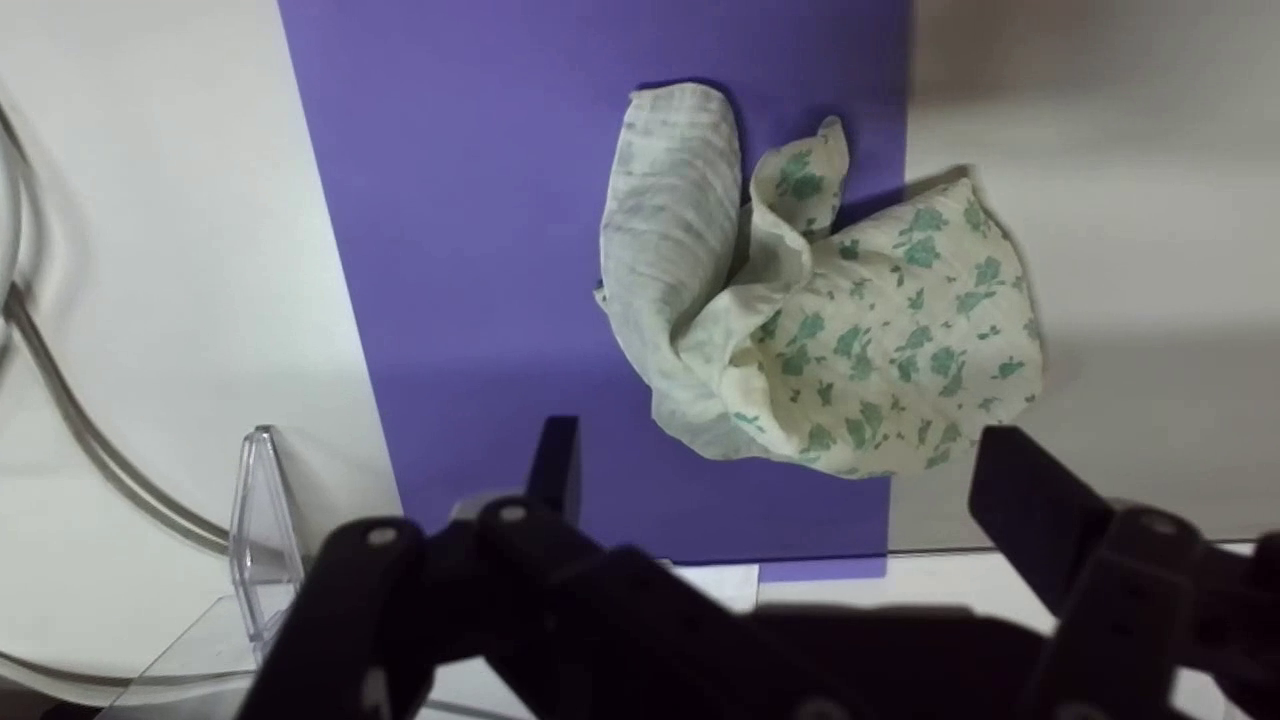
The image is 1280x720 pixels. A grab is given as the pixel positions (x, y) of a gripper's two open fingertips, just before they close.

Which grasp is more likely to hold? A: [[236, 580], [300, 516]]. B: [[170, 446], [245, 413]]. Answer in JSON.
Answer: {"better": "A", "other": "misses"}

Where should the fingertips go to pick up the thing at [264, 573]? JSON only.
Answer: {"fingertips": [[216, 561], [314, 544]]}

